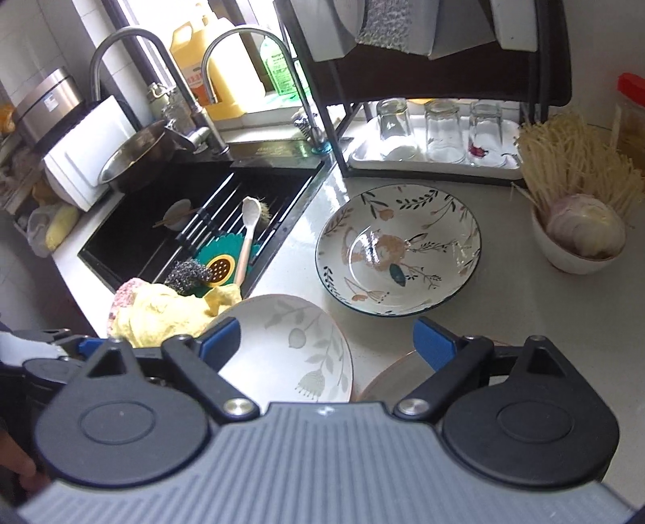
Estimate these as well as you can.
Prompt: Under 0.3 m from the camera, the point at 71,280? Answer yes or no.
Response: No.

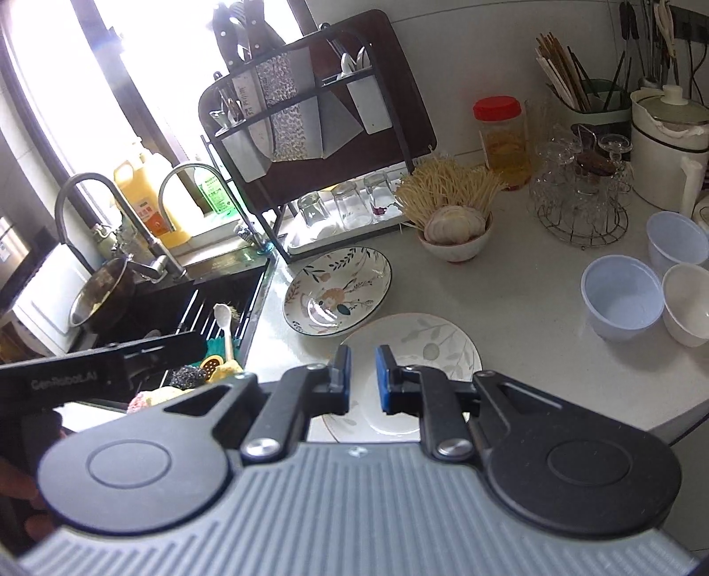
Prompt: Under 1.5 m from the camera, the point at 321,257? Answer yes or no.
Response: Yes.

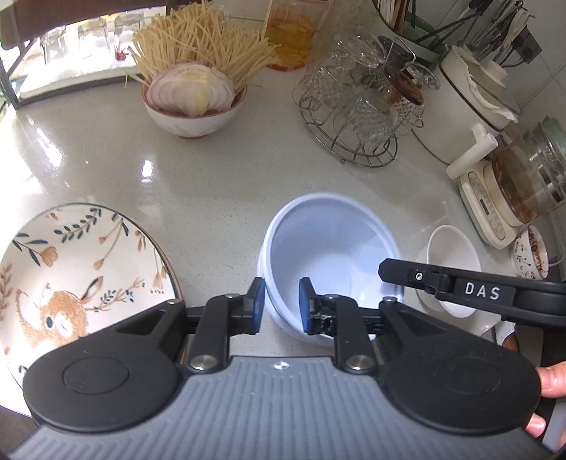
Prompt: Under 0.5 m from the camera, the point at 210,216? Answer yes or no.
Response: Yes.

